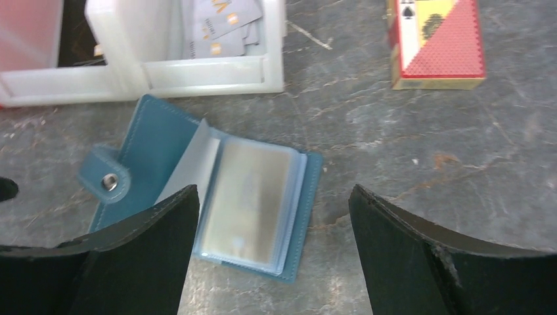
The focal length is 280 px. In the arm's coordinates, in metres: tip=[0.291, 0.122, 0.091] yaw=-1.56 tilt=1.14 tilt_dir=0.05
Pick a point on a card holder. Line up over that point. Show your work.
Card holder: at (254, 177)
Going straight down, the gripper lands at: (283, 203)
Gap right in the picture ≈ -0.023 m
Gap up in the picture ≈ 0.020 m
Picture right, in the arm's axes = (cos(yaw), sin(yaw)) = (cos(-1.56), sin(-1.56)) = (0.011, -1.000)
Picture up, in the arm's axes = (-sin(yaw), cos(yaw)) = (1.000, 0.011)
Move = gap right × picture right + gap up × picture up = -0.023 × (0.011, -1.000) + 0.020 × (1.000, 0.011) = (0.020, 0.023) m
New position = tip + move = (0.291, 0.122) + (0.020, 0.023) = (0.311, 0.145) m
Length of the move = √(0.020² + 0.023²) = 0.030 m
Lined up already (within 0.02 m)? 0.030 ≥ 0.02, so no
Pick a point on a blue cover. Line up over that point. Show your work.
Blue cover: at (144, 162)
Going straight down, the gripper lands at: (283, 203)
Gap right in the picture ≈ -0.089 m
Gap up in the picture ≈ 0.023 m
Picture right, in the arm's axes = (cos(yaw), sin(yaw)) = (cos(-1.56), sin(-1.56)) = (0.011, -1.000)
Picture up, in the arm's axes = (-sin(yaw), cos(yaw)) = (1.000, 0.011)
Move = gap right × picture right + gap up × picture up = -0.089 × (0.011, -1.000) + 0.023 × (1.000, 0.011) = (0.022, 0.089) m
New position = tip + move = (0.291, 0.122) + (0.022, 0.089) = (0.313, 0.211) m
Length of the move = √(0.022² + 0.089²) = 0.092 m
Lined up already (within 0.02 m)? 0.092 ≥ 0.02, so no
